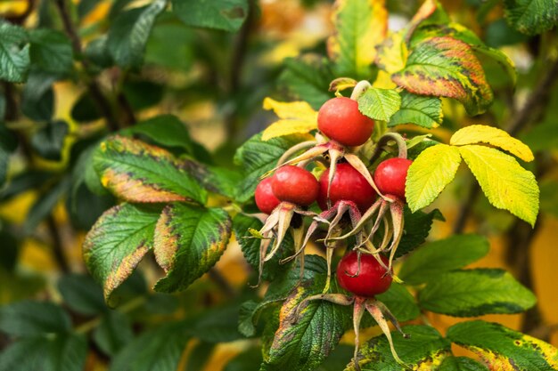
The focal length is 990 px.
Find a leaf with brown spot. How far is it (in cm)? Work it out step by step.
Location: (144, 173)
Opposite edges: (94, 154), (206, 196)
Size in pixels = sqrt((206 - 94)^2 + (196 - 154)^2) = 120 px
True size: about 5.4 cm
Depth = focal length * true size / size in pixels = 990 * 5.4 / 120 = 44.5 cm
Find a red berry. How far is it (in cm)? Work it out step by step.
Location: (346, 188)
Opposite edges: (320, 183), (375, 193)
Size in pixels = sqrt((375 - 320)^2 + (193 - 183)^2) = 56 px
True size: about 2.1 cm
Depth = focal length * true size / size in pixels = 990 * 2.1 / 56 = 37.1 cm
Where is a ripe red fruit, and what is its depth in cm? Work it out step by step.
Location: (344, 122)
Opposite edges: (320, 108), (369, 137)
Size in pixels = sqrt((369 - 320)^2 + (137 - 108)^2) = 57 px
True size: about 2.2 cm
Depth = focal length * true size / size in pixels = 990 * 2.2 / 57 = 38.2 cm
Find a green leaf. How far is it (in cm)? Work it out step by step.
Location: (476, 294)
Opposite edges: (419, 294), (532, 294)
Size in pixels = 532 - 419 = 113 px
True size: about 5.1 cm
Depth = focal length * true size / size in pixels = 990 * 5.1 / 113 = 44.7 cm
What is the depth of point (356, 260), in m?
0.382
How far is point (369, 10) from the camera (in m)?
0.477
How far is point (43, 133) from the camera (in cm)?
56.1
